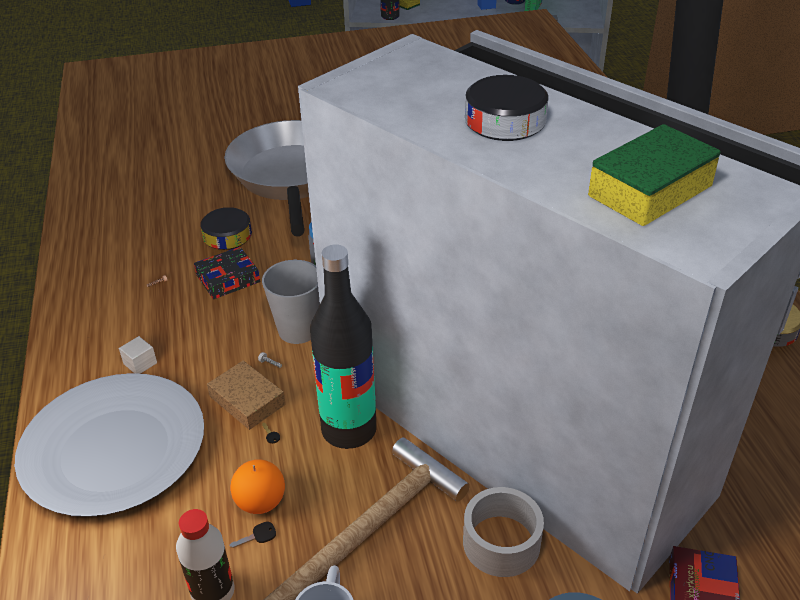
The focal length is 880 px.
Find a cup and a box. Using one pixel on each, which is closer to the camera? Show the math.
Cup: pixel (292, 308), depth ≈ 127.7 cm
Box: pixel (227, 272), depth ≈ 142.6 cm
Depths: 127.7 < 142.6
Closer to the camera: cup
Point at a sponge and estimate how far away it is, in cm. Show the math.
Pixel: (653, 174)
Opposite edges: (602, 203), (703, 143)
Size in the image = sqrt((703 - 602)^2 + (203 - 143)^2) = 117 px
Physical size ≈ 11.1 cm
Depth = focal length * physical size / size in the image = 880 * 11.1 / 117 = 83.5 cm
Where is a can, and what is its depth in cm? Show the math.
Pixel: (226, 228)
Opposite edges: (202, 232), (250, 224)
Size in the image = sqrt((250 - 202)^2 + (232 - 224)^2) = 49 px
Physical size ≈ 8.2 cm
Depth = focal length * physical size / size in the image = 880 * 8.2 / 49 = 147.3 cm
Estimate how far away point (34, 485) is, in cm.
111.8
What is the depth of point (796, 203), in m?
0.808
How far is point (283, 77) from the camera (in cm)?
200.5
